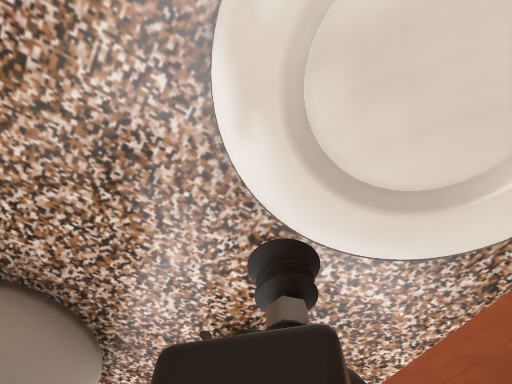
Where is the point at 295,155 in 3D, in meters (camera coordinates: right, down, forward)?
(0.025, -0.023, 0.247)

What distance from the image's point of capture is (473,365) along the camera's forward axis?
1906mm

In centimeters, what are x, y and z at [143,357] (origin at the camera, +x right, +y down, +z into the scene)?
(-11.7, 17.2, 40.3)

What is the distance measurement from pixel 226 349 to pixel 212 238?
0.811 ft

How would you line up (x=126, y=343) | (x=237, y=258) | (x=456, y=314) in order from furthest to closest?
(x=126, y=343), (x=456, y=314), (x=237, y=258)

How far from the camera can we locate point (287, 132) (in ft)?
0.79

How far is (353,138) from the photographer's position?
250 millimetres

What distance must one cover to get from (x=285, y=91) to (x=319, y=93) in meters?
0.02

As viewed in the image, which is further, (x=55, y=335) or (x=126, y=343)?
(x=126, y=343)

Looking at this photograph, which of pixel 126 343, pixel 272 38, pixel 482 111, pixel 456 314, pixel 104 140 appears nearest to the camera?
pixel 272 38

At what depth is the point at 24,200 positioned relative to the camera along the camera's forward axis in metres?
0.30

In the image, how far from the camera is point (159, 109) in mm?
250

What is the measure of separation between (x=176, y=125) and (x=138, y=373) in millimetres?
301

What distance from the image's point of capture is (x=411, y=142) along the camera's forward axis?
0.25 metres

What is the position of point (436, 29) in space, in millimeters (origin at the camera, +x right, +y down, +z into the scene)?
(98, -89, 212)

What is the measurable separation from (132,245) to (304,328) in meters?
0.28

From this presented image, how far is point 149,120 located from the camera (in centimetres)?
25.4

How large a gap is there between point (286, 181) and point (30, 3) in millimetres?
181

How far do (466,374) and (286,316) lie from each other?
7.532 ft

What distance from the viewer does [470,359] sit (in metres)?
1.88

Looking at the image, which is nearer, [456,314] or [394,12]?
[394,12]

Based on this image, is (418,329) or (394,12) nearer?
(394,12)

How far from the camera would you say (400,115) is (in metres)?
0.24
